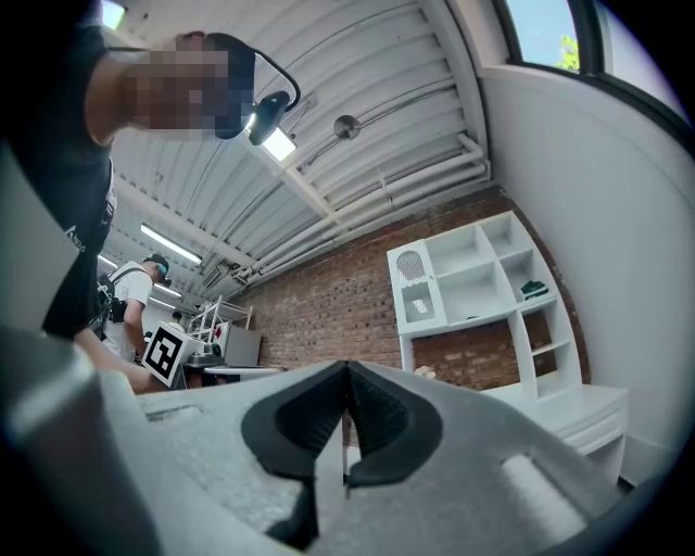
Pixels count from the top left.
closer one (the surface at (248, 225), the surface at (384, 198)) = surface at (384, 198)
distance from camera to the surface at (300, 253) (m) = 2.28
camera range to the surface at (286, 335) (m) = 2.06
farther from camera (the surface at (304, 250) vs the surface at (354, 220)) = surface at (304, 250)
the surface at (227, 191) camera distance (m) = 1.71
